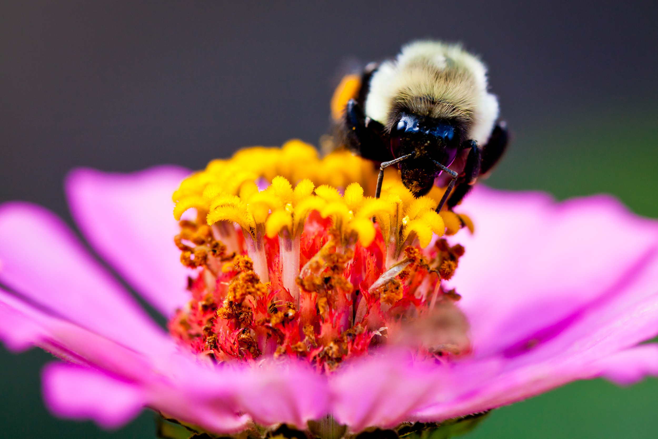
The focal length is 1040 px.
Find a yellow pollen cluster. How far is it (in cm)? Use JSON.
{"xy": [307, 197], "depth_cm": 5.7}
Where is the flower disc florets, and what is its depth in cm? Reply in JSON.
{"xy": [314, 261], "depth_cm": 5.6}
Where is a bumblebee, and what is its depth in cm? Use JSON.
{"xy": [424, 118], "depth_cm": 5.5}
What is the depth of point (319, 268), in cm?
5.6
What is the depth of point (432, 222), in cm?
5.7
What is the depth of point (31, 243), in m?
0.067
